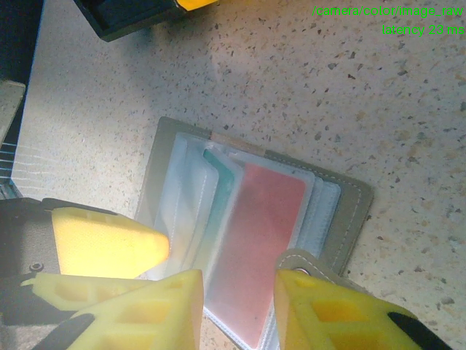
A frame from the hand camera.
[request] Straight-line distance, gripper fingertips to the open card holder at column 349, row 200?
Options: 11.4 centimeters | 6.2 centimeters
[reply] 6.2 centimeters
